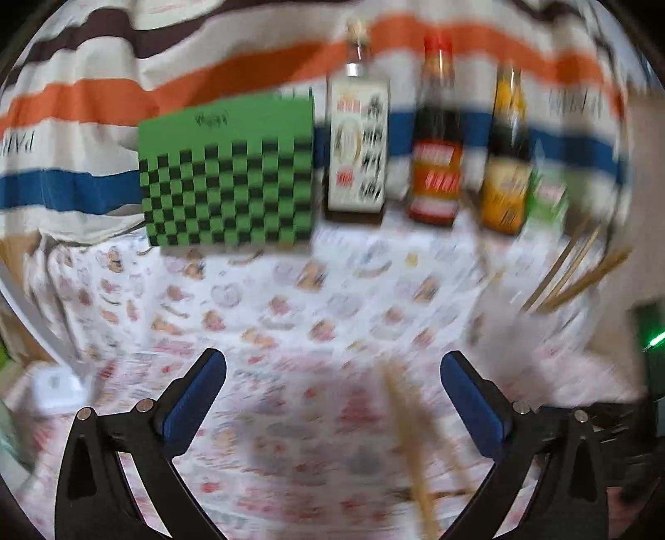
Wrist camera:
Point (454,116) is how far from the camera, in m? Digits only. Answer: 0.227
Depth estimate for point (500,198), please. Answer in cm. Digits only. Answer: 25.4
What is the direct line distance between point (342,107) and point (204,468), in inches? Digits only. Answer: 13.9
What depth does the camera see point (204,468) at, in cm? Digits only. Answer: 14.5
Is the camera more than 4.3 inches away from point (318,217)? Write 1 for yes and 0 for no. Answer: 1
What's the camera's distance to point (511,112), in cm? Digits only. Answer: 20.4
